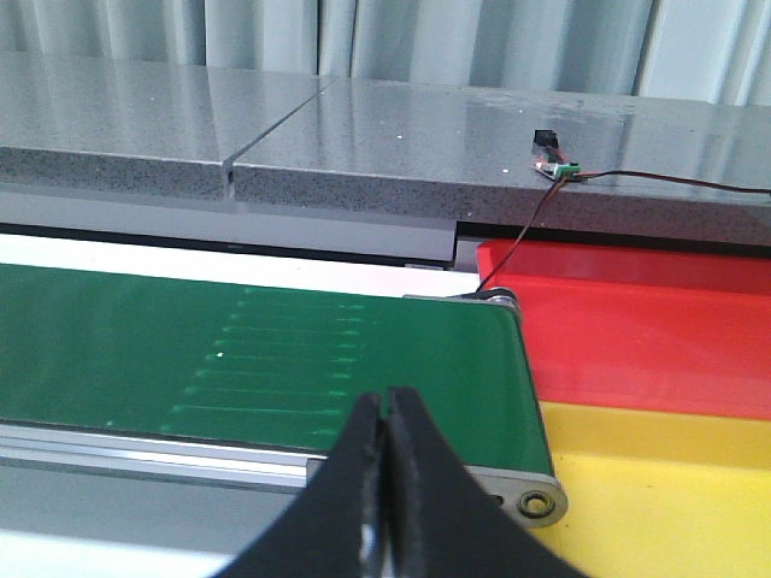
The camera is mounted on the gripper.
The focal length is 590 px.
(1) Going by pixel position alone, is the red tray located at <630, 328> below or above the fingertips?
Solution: above
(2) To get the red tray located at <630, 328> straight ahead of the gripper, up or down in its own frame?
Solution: down
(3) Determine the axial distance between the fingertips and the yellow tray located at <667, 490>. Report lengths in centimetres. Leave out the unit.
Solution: 18.3
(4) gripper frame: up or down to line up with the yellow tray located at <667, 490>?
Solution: down
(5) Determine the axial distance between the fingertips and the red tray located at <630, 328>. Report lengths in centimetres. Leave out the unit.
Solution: 36.8
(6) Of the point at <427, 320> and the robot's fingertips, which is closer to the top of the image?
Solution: the point at <427, 320>
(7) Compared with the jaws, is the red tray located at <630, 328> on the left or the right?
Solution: right
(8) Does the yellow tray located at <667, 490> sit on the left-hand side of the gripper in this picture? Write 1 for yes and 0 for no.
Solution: 0
